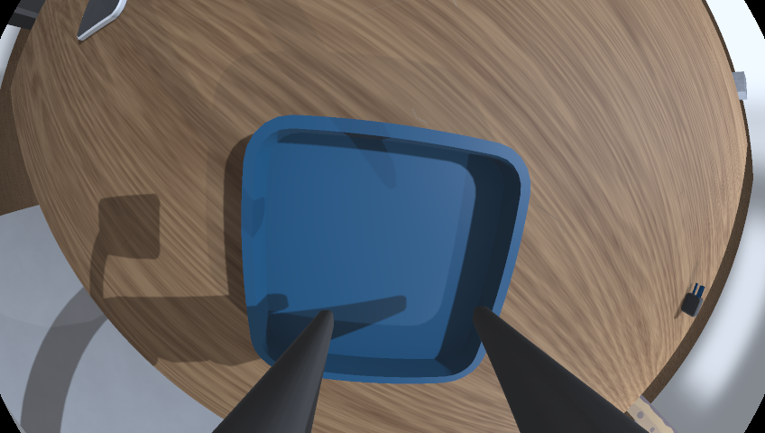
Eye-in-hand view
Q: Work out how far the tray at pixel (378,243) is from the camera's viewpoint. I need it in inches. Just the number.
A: 4.9
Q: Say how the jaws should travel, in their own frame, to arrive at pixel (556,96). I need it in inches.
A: right 3.6, then up 4.2, then forward 1.5
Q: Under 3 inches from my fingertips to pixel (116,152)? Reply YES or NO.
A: NO.
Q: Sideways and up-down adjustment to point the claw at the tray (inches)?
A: left 0.4, then up 1.0
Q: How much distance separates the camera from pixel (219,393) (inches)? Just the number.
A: 5.8
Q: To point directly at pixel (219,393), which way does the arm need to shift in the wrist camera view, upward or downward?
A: down
